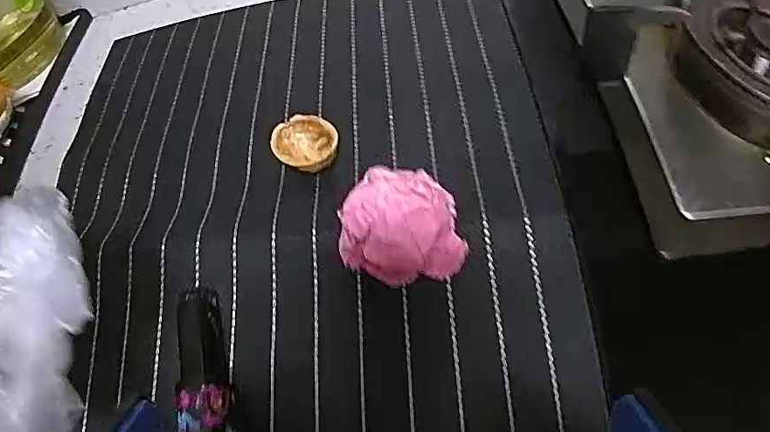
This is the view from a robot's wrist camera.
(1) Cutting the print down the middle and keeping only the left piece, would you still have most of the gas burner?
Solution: no
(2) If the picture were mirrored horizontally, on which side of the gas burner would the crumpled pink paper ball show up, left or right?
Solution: right
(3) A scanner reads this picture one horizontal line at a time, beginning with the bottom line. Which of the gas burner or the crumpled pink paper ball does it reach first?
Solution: the crumpled pink paper ball
